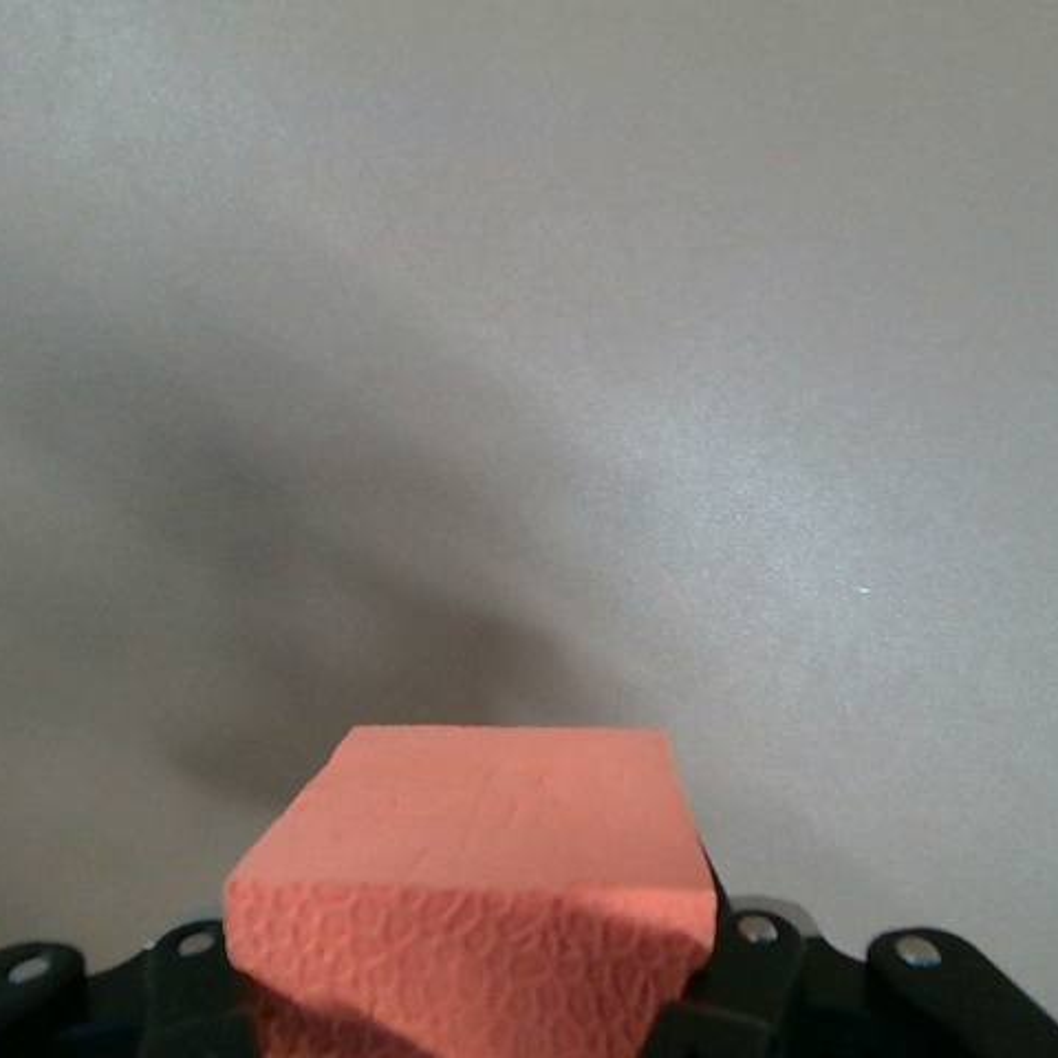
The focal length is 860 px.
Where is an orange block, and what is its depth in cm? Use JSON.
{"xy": [472, 891], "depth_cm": 10.0}
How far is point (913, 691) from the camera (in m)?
0.233
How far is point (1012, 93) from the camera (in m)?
0.223
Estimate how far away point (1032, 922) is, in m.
0.238
